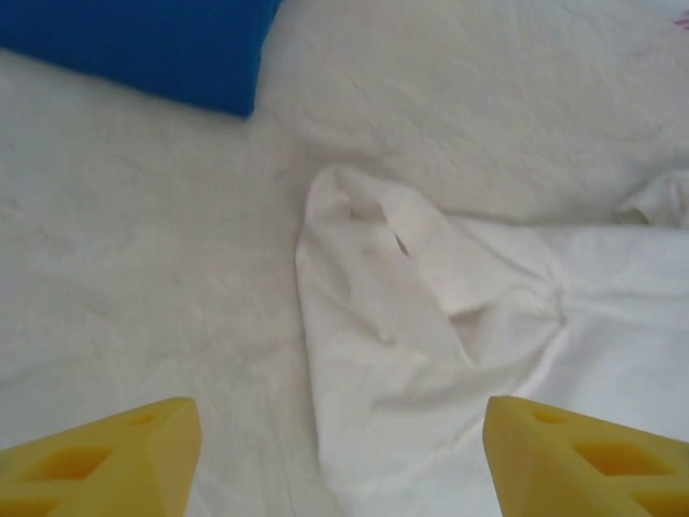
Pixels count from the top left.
Operator: Which one is closer up, the blue cloth at <140, 43> or pixel <634, 137>?
A) pixel <634, 137> B) the blue cloth at <140, 43>
Robot: B)
Operator: What's the distance to pixel <395, 239> from the camera position?
A) 15.2 cm B) 27.0 cm
Robot: B)
Operator: Looking at this photo, what's the depth of pixel <529, 229>?
A) 17.2 cm B) 29.5 cm
Robot: B)
Operator: Looking at this photo, what's the depth of pixel <440, 29>?
A) 18.7 cm B) 32.0 cm C) 93.6 cm D) 54.7 cm
Robot: B)
Operator: How far away does pixel <366, 449> sit from the point where this was shot?
A) 6.8 cm B) 43.8 cm C) 12.7 cm D) 23.6 cm
Robot: D)
Operator: From where this photo was taken, how far away is pixel <263, 372>?
A) 14.5 cm B) 9.0 cm C) 23.3 cm
Robot: C)
Operator: distance from camera to pixel <564, 319>?
A) 16.8 cm B) 28.4 cm
Robot: B)
